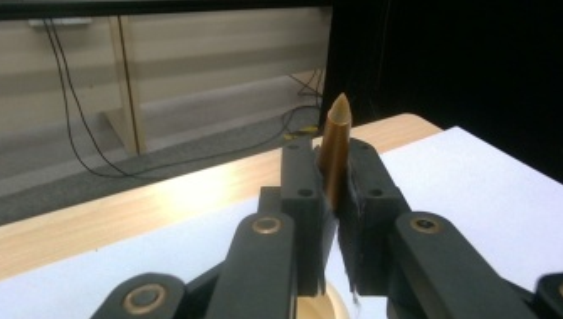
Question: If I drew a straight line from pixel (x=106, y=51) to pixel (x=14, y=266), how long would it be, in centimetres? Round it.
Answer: 108 cm

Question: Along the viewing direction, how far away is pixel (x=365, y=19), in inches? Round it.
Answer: 54 in

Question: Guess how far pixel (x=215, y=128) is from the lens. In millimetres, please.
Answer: 1825 mm

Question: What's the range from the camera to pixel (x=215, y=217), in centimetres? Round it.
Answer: 41 cm

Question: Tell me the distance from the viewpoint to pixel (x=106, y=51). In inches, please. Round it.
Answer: 50 in

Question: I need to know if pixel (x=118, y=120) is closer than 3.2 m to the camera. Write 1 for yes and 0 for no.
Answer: 1

